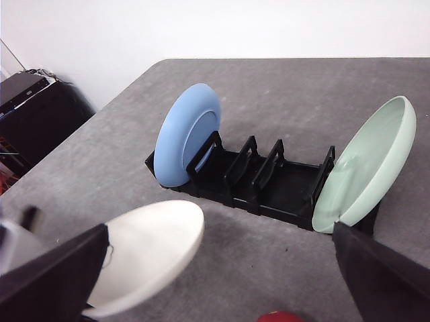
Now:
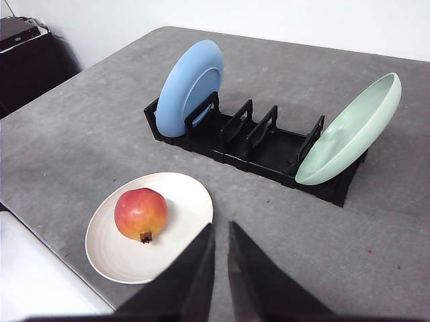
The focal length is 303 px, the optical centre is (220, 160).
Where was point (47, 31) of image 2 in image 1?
[55, 80]
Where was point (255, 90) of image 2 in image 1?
[259, 117]
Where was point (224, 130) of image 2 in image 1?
[229, 174]
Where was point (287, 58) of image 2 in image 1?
[288, 76]
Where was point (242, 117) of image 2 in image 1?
[247, 153]
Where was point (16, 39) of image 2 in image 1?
[27, 93]
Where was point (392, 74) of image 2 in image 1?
[402, 98]
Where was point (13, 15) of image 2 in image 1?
[24, 69]
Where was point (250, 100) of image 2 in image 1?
[252, 137]
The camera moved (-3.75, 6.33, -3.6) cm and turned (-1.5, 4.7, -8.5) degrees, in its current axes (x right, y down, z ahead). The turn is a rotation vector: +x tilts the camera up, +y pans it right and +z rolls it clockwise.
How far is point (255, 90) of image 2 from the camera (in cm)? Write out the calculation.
Match in image 1: (259, 117)
Lens distortion: small
Corrected for the turn = (259, 117) rotated by (1.5, -4.7, 8.5) degrees = (241, 114)
Shift in y = 114 - 90 = 24 px
Pixels from centre = 114 - 160 = -46 px
Depth = (focal length * move down - pixels from centre * move ahead) / shift = (303 * 6.33 - (-46) * (-3.6)) / 24 = (1917.99 - 165.6) / 24 = 1752.39 / 24 = 73.0 cm
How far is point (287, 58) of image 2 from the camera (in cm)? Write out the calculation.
Match in image 1: (288, 76)
Lens distortion: small
Corrected for the turn = (288, 76) rotated by (1.5, -4.7, 8.5) degrees = (275, 78)
Shift in y = 78 - 58 = 20 px
Pixels from centre = 78 - 160 = -82 px
Depth = (focal length * move down - pixels from centre * move ahead) / shift = (303 * 6.33 - (-82) * (-3.6)) / 20 = (1917.99 - 295.2) / 20 = 1622.79 / 20 = 81.1 cm
